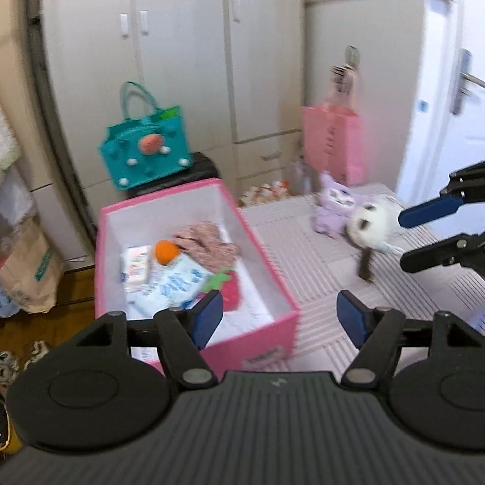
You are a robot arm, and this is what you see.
Query: If you numbered the orange soft toy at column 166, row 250 and the purple plush from right to left, which would get number 1: the purple plush or the orange soft toy? Return JSON.
Result: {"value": "the purple plush"}
Query: Held at the same distance in front of a wrist camera, which would block less of the view, the teal felt bag at column 143, row 150 or the orange soft toy? Return JSON.
Result: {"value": "the orange soft toy"}
Query: If the teal felt bag at column 143, row 150 were set centered on the orange soft toy, would some of the orange soft toy still show around it when seen from above? Return JSON.
Result: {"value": "no"}
Query: Which half of the photo could be discarded by mistake without losing the purple plush, left or right? Return JSON.
Result: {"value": "left"}
Query: When the orange soft toy is dragged toward the photo's centre, which side of it trails, right or left? Return JSON.
Result: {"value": "left"}
